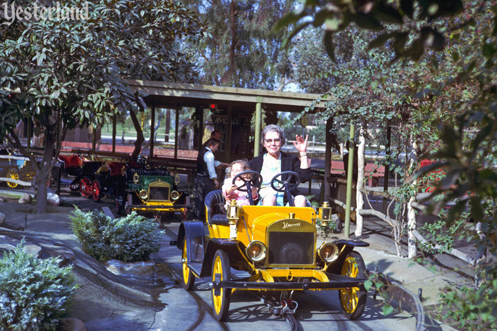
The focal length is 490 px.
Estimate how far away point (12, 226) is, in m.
8.188
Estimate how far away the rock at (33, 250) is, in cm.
506.6
